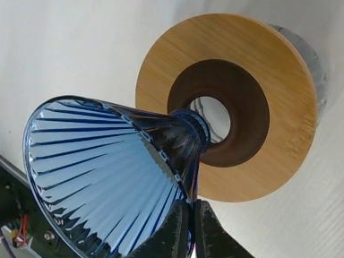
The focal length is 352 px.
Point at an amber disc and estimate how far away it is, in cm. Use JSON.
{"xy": [263, 65], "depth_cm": 20.6}
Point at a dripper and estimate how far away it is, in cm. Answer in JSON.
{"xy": [98, 176], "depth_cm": 20.0}
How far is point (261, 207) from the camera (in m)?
0.35
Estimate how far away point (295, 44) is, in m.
0.28
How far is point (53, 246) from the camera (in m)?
0.52
